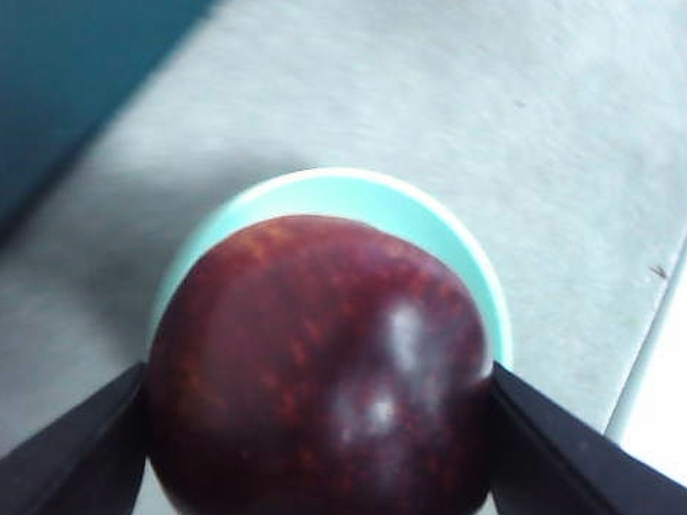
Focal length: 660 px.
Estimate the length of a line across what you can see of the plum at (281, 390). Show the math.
Real span ≈ 5.4 cm
Edge pixels: (145, 390), (487, 390)
Span in pixels = 487 − 145 = 342 px
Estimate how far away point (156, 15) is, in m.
0.30
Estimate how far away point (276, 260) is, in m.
0.10
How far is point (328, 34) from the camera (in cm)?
32.3
